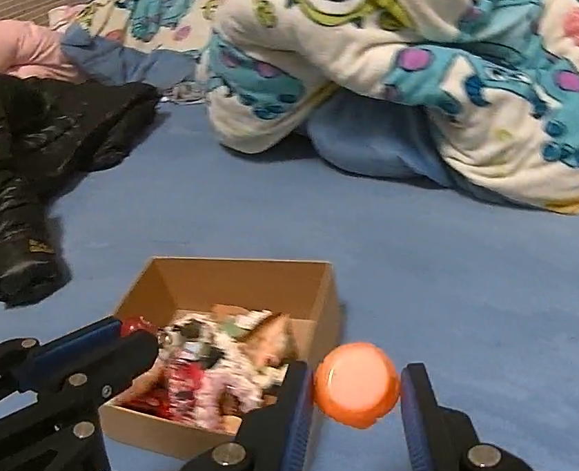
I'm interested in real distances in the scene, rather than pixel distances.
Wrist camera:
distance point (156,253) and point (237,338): 26.3 cm.
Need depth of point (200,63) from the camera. 108.3 cm.
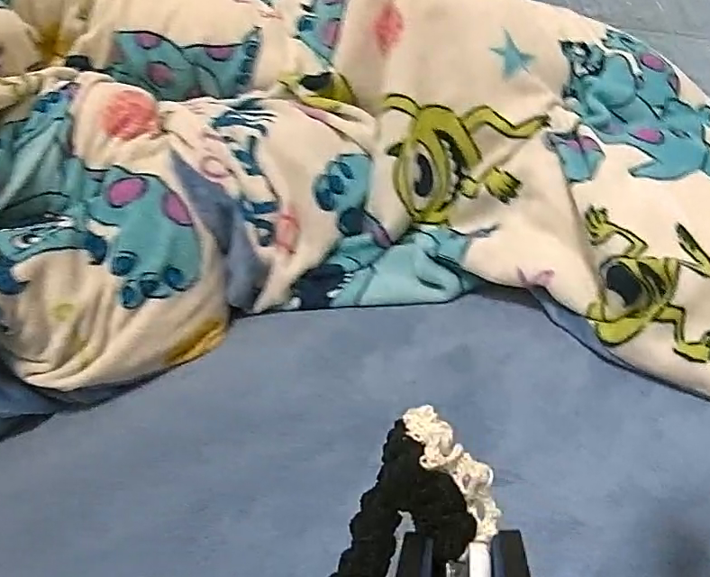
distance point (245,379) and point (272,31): 43.9 cm.
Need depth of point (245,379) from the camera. 49.3 cm.
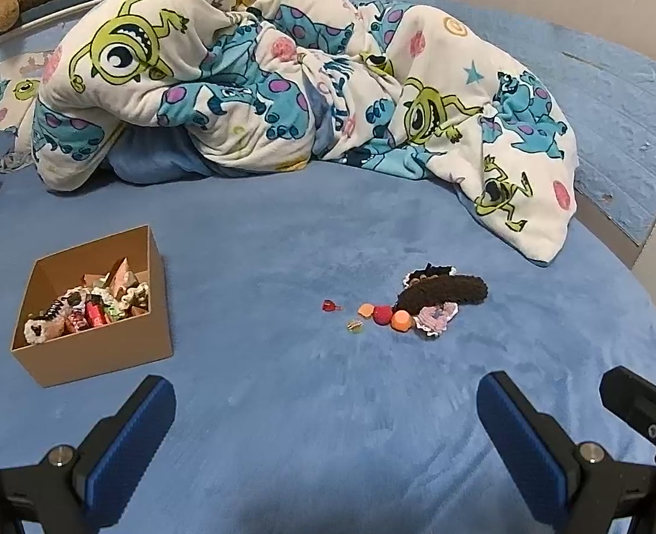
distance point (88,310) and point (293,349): 26.4 cm.
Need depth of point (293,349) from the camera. 41.5 cm.
